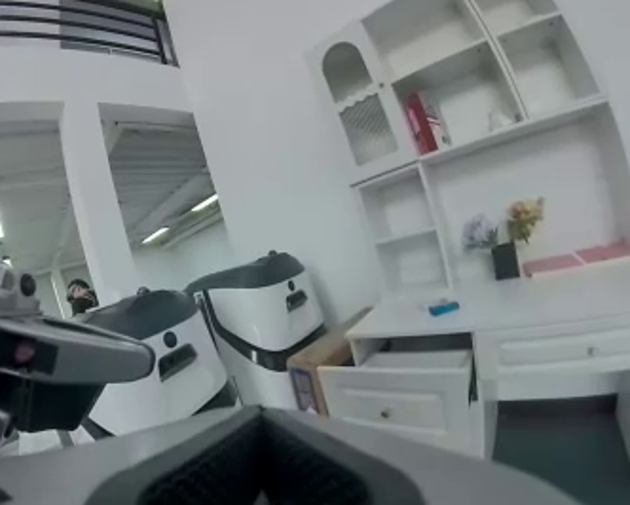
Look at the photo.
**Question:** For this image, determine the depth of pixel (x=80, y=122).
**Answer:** Approximately 1.300 m

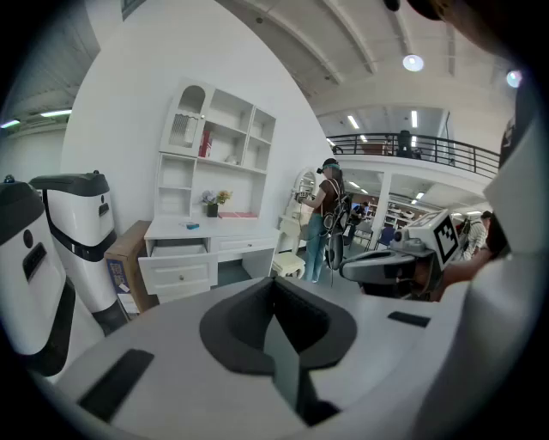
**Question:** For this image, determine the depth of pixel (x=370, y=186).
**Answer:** Approximately 4.155 m

